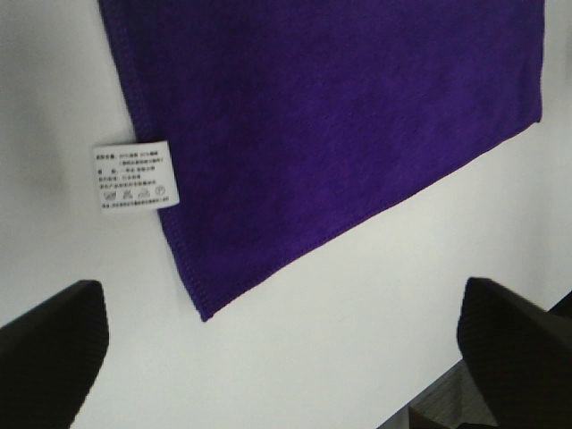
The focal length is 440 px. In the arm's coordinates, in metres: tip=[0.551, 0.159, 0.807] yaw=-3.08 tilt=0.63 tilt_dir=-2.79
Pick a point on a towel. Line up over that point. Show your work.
Towel: pixel (307, 115)
Where the gripper would land: (174, 240)
Error right in the picture ~ 0.072 m
Error up in the picture ~ 0.051 m
Picture right, in the arm's axes = (cos(yaw), sin(yaw)) = (cos(-3.08), sin(-3.08)) = (-0.998, -0.062)
Picture up, in the arm's axes = (-sin(yaw), cos(yaw)) = (0.062, -0.998)
Move = error right * picture right + error up * picture up = 0.072 * (-0.998, -0.062) + 0.051 * (0.062, -0.998) = (-0.069, -0.055) m
Target = tip + move = (0.551, 0.159) + (-0.069, -0.055) = (0.482, 0.104) m
Length of the move = sqrt((-0.069)**2 + (-0.055)**2) = 0.088 m
Lined up to begin with (within 0.02 m)? 0.088 >= 0.02, so no
